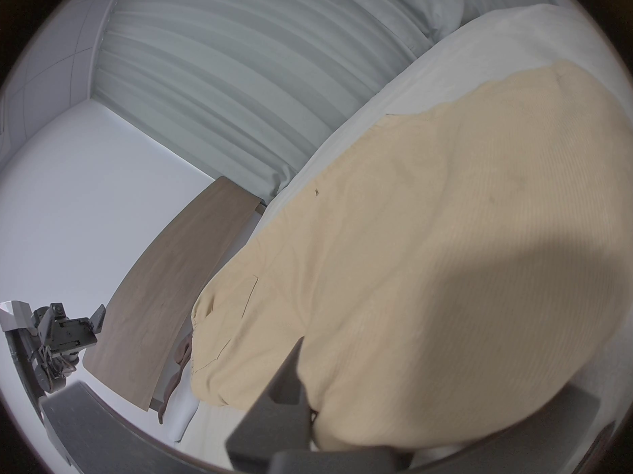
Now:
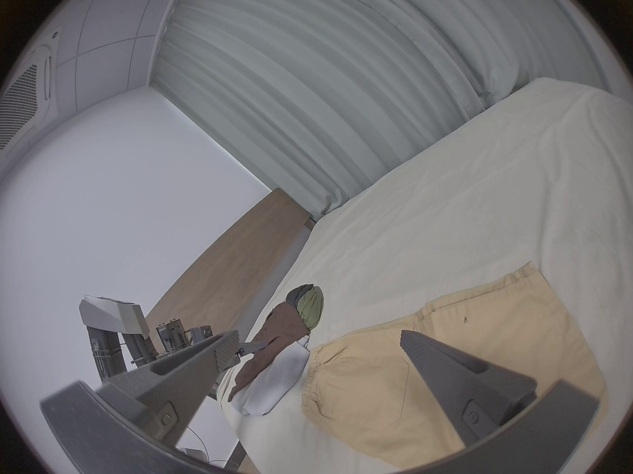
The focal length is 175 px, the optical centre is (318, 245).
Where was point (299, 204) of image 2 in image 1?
[246, 189]
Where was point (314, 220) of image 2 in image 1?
[265, 204]
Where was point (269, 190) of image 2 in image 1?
[212, 179]
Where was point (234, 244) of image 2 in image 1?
[173, 243]
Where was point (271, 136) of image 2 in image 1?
[205, 120]
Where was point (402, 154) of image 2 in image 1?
[345, 109]
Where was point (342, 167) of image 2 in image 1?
[283, 139]
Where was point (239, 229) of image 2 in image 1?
[177, 225]
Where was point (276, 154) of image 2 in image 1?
[212, 139]
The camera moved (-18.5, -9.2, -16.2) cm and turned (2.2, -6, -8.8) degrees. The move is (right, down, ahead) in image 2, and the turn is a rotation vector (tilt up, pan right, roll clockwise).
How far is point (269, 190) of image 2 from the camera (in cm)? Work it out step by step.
Match in image 1: (212, 179)
Lens distortion: too large to triangulate
Depth by eye ≈ 147.7 cm
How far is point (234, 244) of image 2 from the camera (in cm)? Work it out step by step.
Match in image 1: (173, 243)
Lens distortion: too large to triangulate
Depth by eye ≈ 105.9 cm
